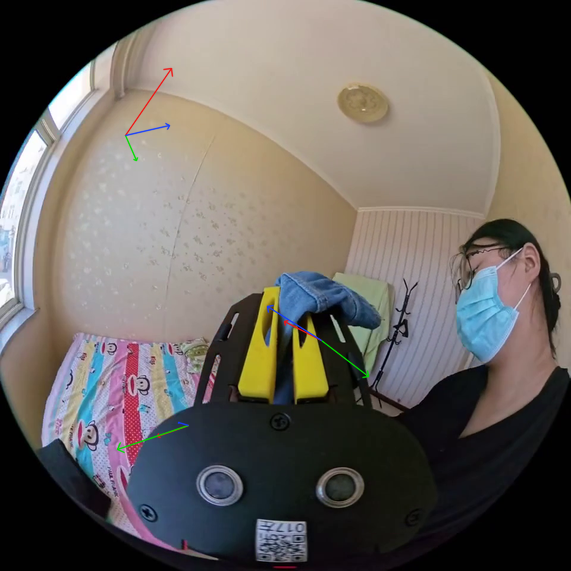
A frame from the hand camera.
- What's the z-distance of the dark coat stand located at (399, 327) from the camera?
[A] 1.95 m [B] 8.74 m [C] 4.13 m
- [A] 1.95 m
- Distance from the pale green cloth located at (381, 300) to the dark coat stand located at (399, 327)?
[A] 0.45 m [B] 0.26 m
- [A] 0.45 m
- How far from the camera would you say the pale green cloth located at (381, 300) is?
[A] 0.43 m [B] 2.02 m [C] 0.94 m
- [B] 2.02 m
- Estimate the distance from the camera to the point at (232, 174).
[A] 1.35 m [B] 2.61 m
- [A] 1.35 m
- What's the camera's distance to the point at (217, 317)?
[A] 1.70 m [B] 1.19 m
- [A] 1.70 m
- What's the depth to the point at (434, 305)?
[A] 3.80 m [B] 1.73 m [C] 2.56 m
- [B] 1.73 m
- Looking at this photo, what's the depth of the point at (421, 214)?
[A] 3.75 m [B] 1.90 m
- [B] 1.90 m
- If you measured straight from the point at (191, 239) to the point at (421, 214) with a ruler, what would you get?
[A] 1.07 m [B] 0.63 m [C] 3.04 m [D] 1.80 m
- [C] 3.04 m
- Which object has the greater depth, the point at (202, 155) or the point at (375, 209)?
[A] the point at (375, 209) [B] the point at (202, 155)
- [A] the point at (375, 209)
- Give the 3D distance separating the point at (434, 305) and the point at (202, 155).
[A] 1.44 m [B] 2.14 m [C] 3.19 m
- [C] 3.19 m
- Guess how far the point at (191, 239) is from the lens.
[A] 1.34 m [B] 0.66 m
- [A] 1.34 m
